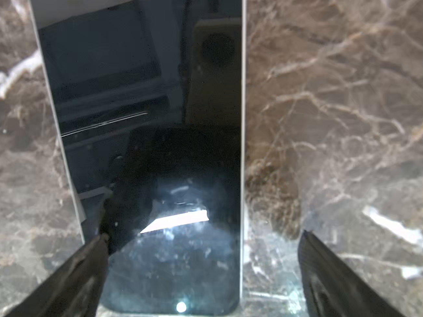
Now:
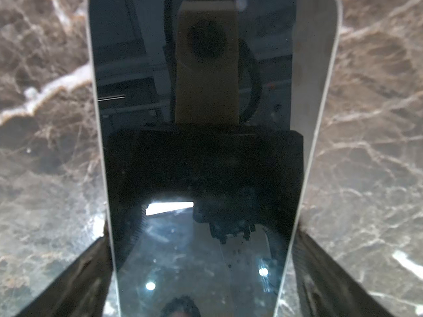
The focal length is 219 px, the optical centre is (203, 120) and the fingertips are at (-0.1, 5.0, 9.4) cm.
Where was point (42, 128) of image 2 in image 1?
[13, 109]
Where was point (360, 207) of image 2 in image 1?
[317, 161]
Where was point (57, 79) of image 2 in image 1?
[20, 63]
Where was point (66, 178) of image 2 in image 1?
[38, 154]
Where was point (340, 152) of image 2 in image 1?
[285, 105]
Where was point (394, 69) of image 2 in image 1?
[321, 15]
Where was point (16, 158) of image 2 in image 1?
out of view
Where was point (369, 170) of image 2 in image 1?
[318, 121]
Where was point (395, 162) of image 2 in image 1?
[343, 110]
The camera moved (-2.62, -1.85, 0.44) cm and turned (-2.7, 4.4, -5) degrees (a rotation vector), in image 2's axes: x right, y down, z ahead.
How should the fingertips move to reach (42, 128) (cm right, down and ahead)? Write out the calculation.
Same point in image 1: (13, 109)
Lens distortion: small
Without the rotation = (13, 109) rotated by (2.7, -4.4, 5) degrees = (-17, 79)
Disparity in x = -17 - 42 = -59 px
Pixels from centre = -17 - 203 = -220 px
Depth = (focal length * move right - pixels from centre * move ahead) / disparity = (219 * (-2.62) - (-220) * 0.44) / (-59) = (-573.78 - (-96.8)) / (-59) = -476.98 / (-59) = 8.1 cm
Right of the camera = (x - centre x) * depth / focal length = (42 - 203) * 8.1 / 219 = -6.0 cm
Down from the camera = (y - centre y) * depth / focal length = (128 - 120) * 8.1 / 219 = 0.3 cm
From the fingertips = (right, down, depth) - fingertips = (-6.0, 0.3, 8.1) - (-0.1, 5.0, 9.4) = (-5.9, -4.7, -1.3) cm
Is that point where the fingertips would close? no
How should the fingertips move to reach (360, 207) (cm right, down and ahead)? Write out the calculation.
Same point in image 1: (317, 161)
Lens distortion: small
Without the rotation = (317, 161) rotated by (2.7, -4.4, 5) degrees = (292, 158)
Disparity in x = 292 - 360 = -68 px
Pixels from centre = 292 - 203 = 89 px
Depth = (focal length * move right - pixels from centre * move ahead) / disparity = (219 * (-2.62) - 89 * 0.44) / (-68) = (-573.78 - 39.16) / (-68) = -612.94 / (-68) = 9.0 cm
Right of the camera ≈ 6.5 cm
Down from the camera ≈ 3.4 cm
From the fingertips = (right, down, depth) - fingertips = (6.5, 3.4, 9.0) - (-0.1, 5.0, 9.4) = (6.6, -1.6, -0.4) cm
Is that point where the fingertips would close? no
